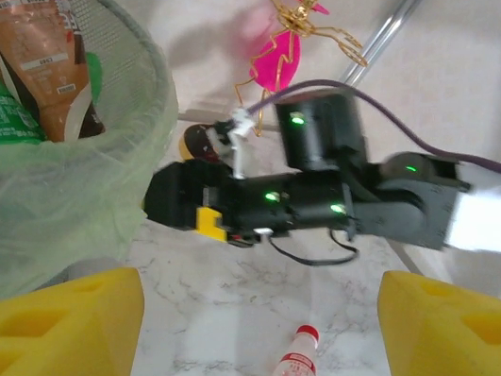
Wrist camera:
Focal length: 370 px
Say right or left: where is the brown-labelled bottle relative to the gripper jaws in the photo?
Answer: left
Should the gripper go up or down in the frame to approach the brown-labelled bottle?
Answer: up
